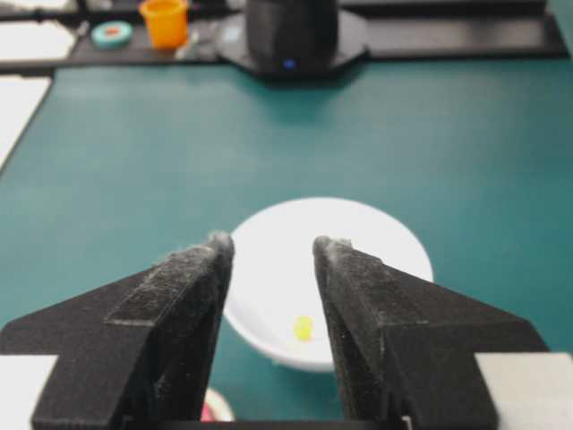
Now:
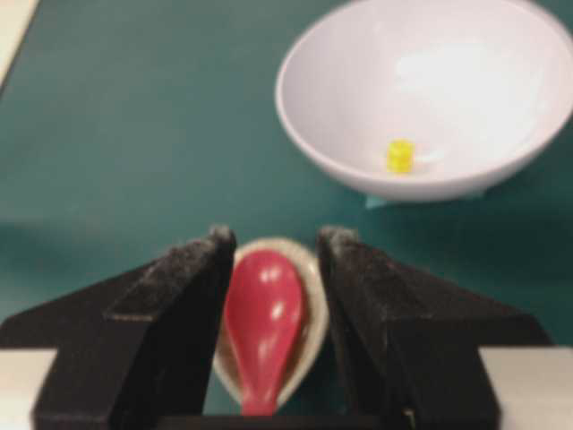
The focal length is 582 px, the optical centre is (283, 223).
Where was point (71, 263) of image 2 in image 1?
hidden
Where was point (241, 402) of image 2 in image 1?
out of view
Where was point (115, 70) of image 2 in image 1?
[75, 198]
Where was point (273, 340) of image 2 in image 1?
out of view
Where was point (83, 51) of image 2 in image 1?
[49, 175]
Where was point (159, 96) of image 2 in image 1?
[112, 229]
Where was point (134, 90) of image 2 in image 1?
[91, 220]
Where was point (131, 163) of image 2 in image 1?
[81, 287]
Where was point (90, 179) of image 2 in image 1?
[43, 297]
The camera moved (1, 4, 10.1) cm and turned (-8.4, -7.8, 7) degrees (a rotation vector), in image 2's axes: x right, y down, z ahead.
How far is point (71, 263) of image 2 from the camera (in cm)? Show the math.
In image 1: hidden, so can't triangulate
Estimated depth ~ 37.5 cm
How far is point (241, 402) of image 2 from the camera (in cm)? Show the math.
In image 1: out of view, so can't triangulate
Estimated depth ~ 26.9 cm
